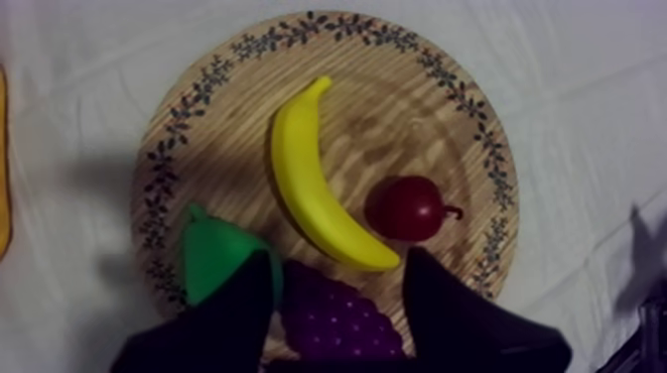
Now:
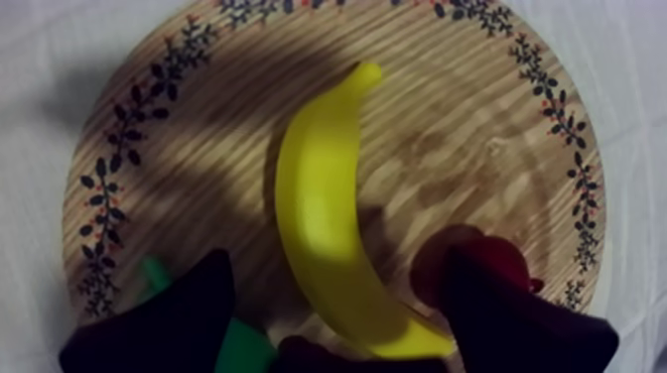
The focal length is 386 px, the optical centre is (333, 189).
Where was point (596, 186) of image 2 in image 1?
[501, 145]
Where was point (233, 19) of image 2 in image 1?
[241, 56]
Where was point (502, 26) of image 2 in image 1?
[410, 45]
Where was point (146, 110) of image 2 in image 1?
[191, 111]
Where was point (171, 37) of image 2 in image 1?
[204, 67]
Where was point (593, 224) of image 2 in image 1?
[504, 174]
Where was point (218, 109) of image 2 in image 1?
[235, 109]
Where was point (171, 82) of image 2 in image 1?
[206, 94]
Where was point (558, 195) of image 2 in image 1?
[468, 153]
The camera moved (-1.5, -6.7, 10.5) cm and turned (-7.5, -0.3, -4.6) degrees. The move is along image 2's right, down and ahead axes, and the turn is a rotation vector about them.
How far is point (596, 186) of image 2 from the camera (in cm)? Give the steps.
Match in image 1: (501, 145)
Lens distortion: too large to triangulate
Depth by eye ≈ 20.7 cm
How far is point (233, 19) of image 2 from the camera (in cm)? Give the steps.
Match in image 1: (241, 56)
Lens distortion: too large to triangulate
Depth by eye ≈ 15.9 cm
